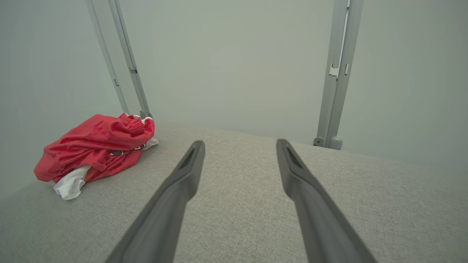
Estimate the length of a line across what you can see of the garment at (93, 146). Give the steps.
Physical size ≈ 12.0 cm
Edges: (82, 123), (108, 175)
Size in pixels = √((108 - 82)² + (175 - 123)²) = 58 px
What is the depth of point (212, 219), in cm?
24.3
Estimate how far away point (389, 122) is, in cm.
56.2
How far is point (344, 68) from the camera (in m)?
0.563
